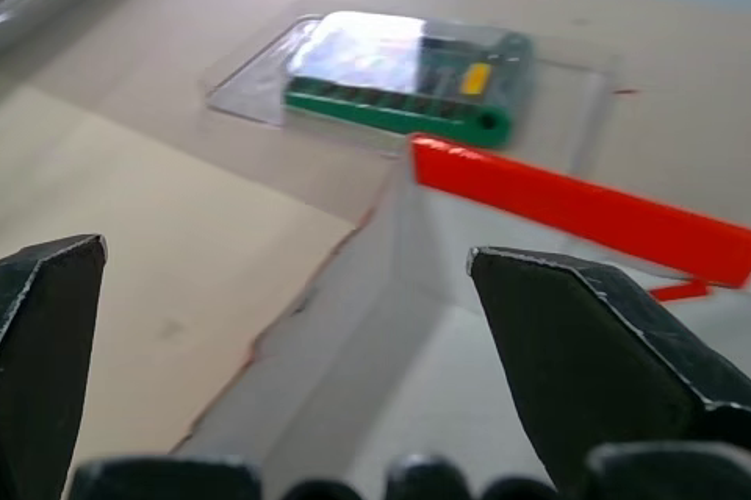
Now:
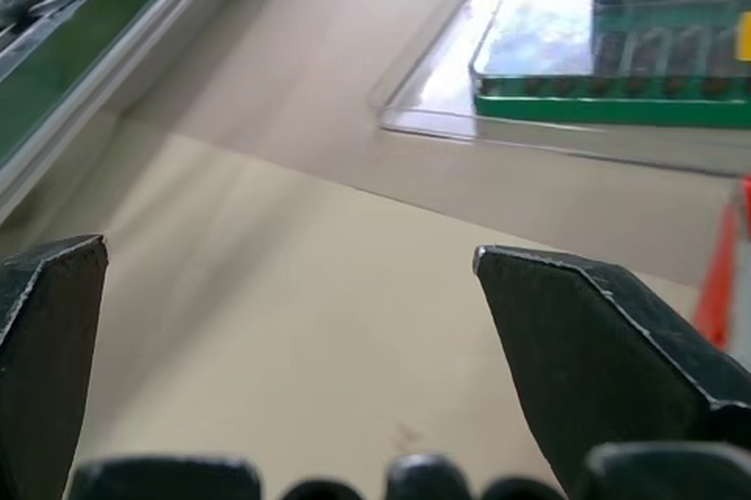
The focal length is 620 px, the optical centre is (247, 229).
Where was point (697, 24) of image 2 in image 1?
[449, 66]
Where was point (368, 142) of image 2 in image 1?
[195, 116]
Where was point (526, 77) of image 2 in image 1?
[322, 82]
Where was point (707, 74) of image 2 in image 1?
[441, 99]
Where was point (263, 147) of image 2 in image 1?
[104, 107]
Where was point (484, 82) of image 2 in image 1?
[293, 81]
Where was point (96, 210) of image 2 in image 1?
out of view
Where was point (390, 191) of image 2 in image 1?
[202, 153]
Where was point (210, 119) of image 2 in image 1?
[61, 78]
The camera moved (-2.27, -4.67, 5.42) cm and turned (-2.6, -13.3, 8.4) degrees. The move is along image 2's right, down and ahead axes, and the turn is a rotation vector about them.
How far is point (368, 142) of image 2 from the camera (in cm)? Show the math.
In image 1: (195, 116)
Lens distortion: small
With the camera's turn undone = (195, 116) rotated by (2.6, 13.3, -8.4) degrees = (321, 84)
Disparity in y = 84 - 142 = -58 px
Pixels from centre = 84 - 229 = -145 px
Depth = (focal length × move down - pixels from centre × move ahead) / disparity = (620 × (-4.67) - (-145) × 5.42) / (-58) = (-2895.4 - (-785.9)) / (-58) = -2109.5 / (-58) = 36.4 cm
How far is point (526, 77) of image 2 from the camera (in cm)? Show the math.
In image 1: (322, 82)
Lens distortion: small
With the camera's turn undone = (322, 82) rotated by (2.6, 13.3, -8.4) degrees = (450, 22)
Disparity in x = 450 - 526 = -76 px
Pixels from centre = 450 - 247 = 203 px
Depth = (focal length × move right - pixels from centre × move ahead) / disparity = (620 × (-2.27) - 203 × 5.42) / (-76) = (-1407.4 - 1100.26) / (-76) = -2507.66 / (-76) = 33.0 cm
